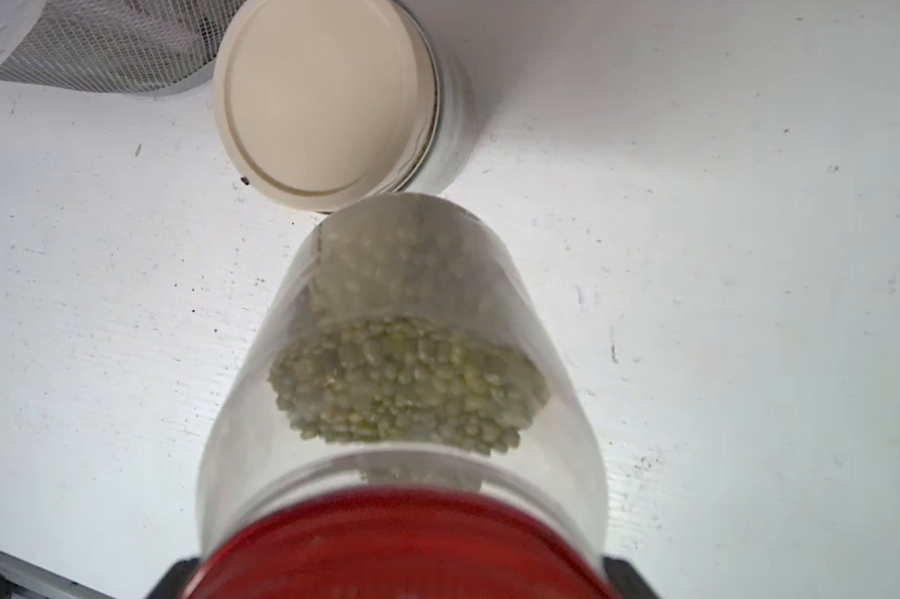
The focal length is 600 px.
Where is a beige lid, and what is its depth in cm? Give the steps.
Pixel: (323, 72)
Endpoints: (219, 130), (425, 44)
Apparent size = √((425 - 219)² + (130 - 44)²) = 223 px
True size ≈ 8.1 cm
Distance = focal length × true size / apparent size = 600 × 8.1 / 223 = 21.8 cm
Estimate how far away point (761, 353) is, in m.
0.283
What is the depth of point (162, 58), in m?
0.304
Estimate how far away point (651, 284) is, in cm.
29.4
